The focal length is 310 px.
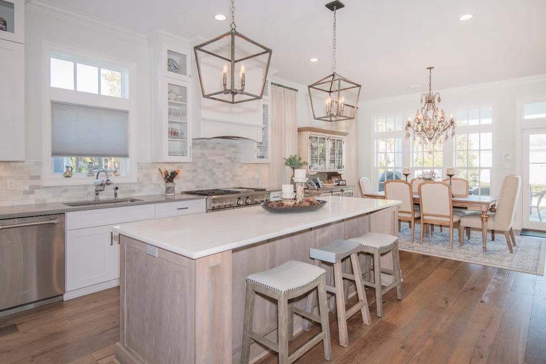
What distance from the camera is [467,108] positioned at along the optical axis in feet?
21.3

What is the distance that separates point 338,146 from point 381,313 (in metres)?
4.78

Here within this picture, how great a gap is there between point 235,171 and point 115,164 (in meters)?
1.84

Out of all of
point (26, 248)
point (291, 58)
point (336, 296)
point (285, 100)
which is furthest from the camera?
point (285, 100)

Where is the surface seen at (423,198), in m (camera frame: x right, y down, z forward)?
(2.32, 0.26, 4.88)

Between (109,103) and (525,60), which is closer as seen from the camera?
(109,103)

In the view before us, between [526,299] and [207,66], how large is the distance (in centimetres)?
428

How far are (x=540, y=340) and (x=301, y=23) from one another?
11.8 feet

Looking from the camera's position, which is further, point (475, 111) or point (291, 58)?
point (475, 111)

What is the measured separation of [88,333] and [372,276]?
8.33ft

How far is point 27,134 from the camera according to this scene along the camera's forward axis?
3080 mm

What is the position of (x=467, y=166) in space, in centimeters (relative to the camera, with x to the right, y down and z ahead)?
(399, -31, 650)

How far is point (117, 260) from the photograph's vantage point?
128 inches

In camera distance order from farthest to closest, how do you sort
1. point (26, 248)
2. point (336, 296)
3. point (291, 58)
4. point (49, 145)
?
point (291, 58) → point (49, 145) → point (26, 248) → point (336, 296)

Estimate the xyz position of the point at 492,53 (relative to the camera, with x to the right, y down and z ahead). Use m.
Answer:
(3.12, -1.83, 4.54)

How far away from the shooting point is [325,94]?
677cm

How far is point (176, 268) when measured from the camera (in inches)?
61.2

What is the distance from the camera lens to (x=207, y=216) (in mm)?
2409

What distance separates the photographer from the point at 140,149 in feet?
13.0

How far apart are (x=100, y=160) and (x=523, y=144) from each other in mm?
7087

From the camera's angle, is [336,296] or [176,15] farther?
[176,15]

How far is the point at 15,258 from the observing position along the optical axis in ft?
8.56

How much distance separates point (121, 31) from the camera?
3690mm
